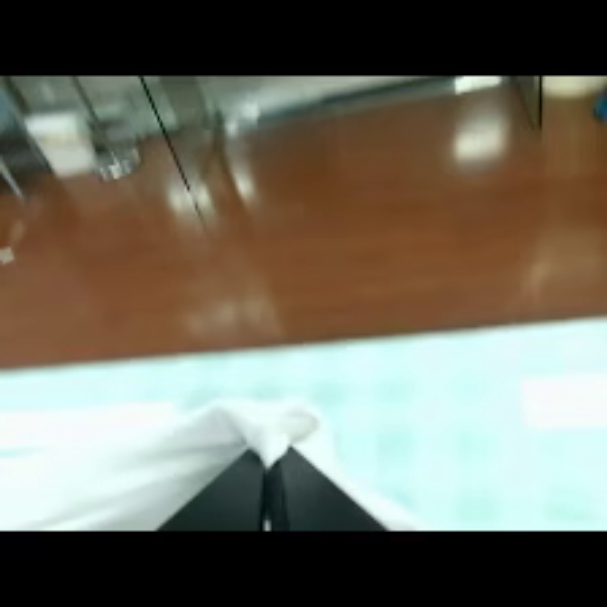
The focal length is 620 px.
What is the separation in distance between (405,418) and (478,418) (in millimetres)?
76

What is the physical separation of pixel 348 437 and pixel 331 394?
6.6cm

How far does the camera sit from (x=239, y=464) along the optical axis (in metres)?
0.172

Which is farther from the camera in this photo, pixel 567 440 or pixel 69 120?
pixel 69 120

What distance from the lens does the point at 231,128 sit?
2851mm

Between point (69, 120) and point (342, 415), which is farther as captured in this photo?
point (69, 120)

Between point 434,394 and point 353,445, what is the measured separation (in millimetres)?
110

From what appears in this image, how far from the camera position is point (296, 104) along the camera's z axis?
8.955 ft

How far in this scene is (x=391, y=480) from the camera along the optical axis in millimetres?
631

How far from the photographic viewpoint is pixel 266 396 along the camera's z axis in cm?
75.4

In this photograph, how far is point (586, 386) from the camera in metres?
0.651

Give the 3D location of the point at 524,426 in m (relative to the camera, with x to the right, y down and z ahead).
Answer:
(0.267, 0.092, 0.636)

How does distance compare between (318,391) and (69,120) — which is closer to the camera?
(318,391)

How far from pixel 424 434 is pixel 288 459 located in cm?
51.6

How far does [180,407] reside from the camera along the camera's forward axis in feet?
2.554

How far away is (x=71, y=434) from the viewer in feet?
2.609

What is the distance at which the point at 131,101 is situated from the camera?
2.732 metres

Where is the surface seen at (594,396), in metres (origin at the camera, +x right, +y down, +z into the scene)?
(0.340, 0.061, 0.640)

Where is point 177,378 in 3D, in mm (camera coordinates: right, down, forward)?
(-113, 54, 818)

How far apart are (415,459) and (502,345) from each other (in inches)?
7.20

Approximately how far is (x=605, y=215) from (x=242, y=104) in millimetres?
1574
